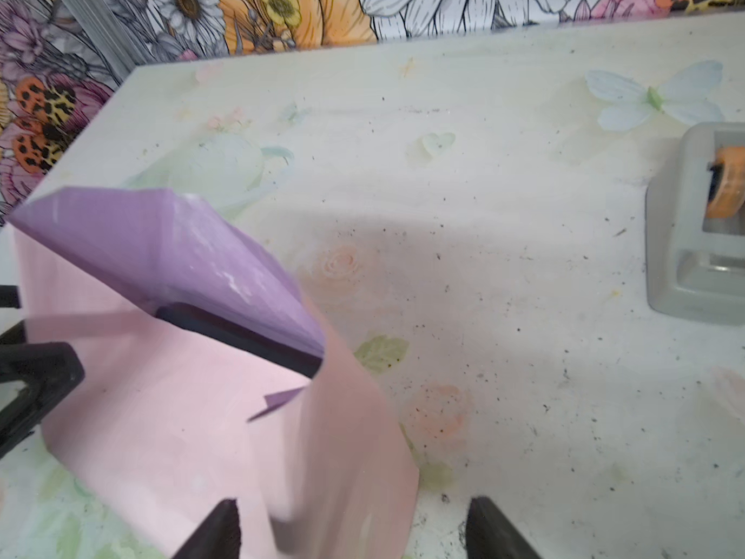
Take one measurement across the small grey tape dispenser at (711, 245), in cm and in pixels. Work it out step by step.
Physical size ≈ 12.2 cm
Edge pixels: (703, 321), (726, 122)
Size in the image = √((726 − 703)² + (321 − 122)²) = 200 px
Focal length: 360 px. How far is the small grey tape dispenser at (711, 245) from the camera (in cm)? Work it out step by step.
Distance from the camera = focal length × physical size ÷ size in the image = 360 × 12.2 ÷ 200 = 22.0 cm
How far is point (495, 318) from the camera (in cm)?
27.1
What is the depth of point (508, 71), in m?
0.390
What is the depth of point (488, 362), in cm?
25.7
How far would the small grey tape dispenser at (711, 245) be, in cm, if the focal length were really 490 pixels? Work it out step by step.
Distance from the camera = focal length × physical size ÷ size in the image = 490 × 12.2 ÷ 200 = 29.9 cm
